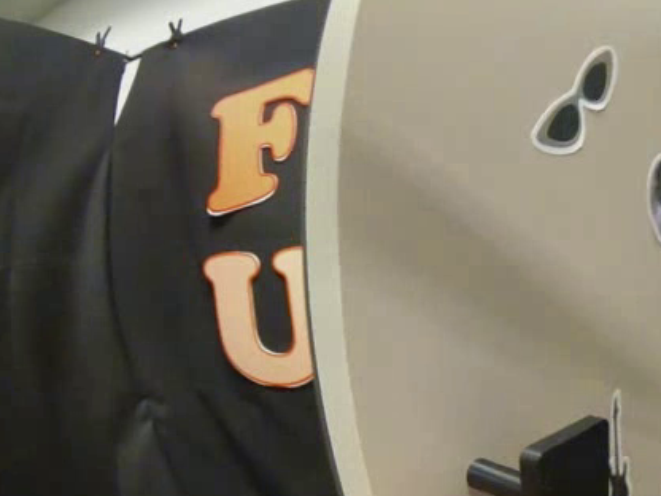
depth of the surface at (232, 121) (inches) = 43.3
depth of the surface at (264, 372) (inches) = 39.2
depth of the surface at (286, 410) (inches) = 38.4
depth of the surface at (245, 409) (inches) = 40.2
